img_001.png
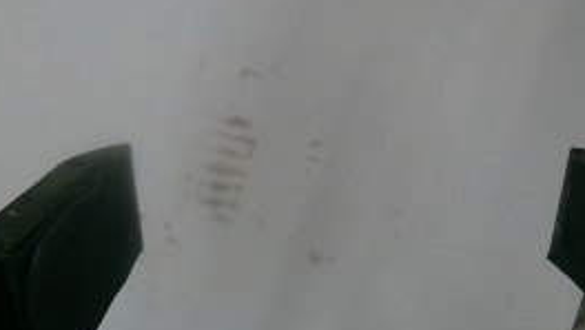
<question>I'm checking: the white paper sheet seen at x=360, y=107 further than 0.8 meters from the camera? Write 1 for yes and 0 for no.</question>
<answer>0</answer>
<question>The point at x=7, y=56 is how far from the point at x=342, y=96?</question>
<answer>0.246 meters or so.</answer>
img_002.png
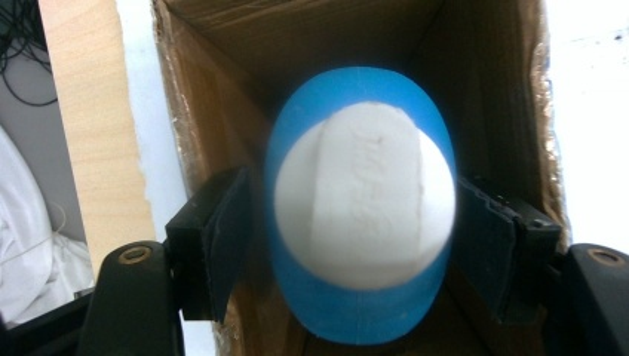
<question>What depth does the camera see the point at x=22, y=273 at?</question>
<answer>It's about 0.903 meters away.</answer>
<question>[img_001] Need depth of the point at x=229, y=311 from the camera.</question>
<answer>0.321 meters or so.</answer>
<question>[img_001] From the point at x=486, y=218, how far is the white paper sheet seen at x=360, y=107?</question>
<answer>About 0.105 meters apart.</answer>
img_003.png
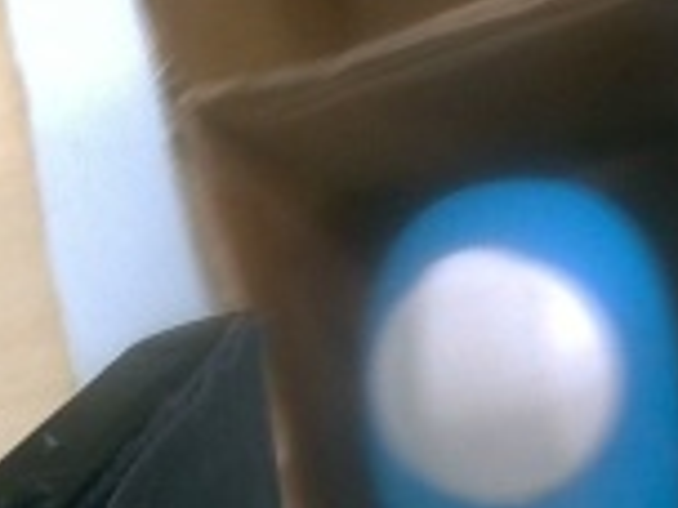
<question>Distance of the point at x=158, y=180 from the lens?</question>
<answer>Somewhere near 0.355 meters.</answer>
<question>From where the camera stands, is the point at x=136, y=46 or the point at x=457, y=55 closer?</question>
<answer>I'd say the point at x=457, y=55.</answer>
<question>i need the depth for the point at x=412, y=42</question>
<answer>It's roughly 0.157 meters from the lens.</answer>
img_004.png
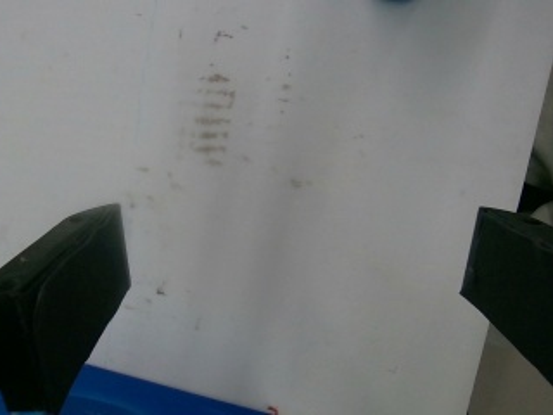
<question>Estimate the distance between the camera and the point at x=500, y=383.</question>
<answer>Its depth is about 0.864 meters.</answer>
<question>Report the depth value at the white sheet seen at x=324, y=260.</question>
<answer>The white sheet seen at x=324, y=260 sits about 0.293 meters away.</answer>
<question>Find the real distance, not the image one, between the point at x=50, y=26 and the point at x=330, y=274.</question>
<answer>The distance is about 0.309 meters.</answer>
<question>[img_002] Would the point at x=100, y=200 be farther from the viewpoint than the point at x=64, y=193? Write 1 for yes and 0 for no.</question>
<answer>0</answer>
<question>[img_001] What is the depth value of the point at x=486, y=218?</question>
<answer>Depth: 0.298 meters.</answer>
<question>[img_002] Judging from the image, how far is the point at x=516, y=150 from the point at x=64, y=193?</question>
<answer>~1.165 meters</answer>
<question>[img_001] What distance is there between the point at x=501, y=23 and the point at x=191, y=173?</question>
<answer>~0.223 meters</answer>
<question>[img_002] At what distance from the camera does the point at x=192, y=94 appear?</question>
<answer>0.096 meters from the camera.</answer>
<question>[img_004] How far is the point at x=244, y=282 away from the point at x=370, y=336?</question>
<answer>I'd say 0.106 meters.</answer>
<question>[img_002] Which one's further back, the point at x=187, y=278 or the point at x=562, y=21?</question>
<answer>The point at x=562, y=21 lies farther out.</answer>
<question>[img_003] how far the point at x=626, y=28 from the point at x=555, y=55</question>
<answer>approx 0.014 meters</answer>
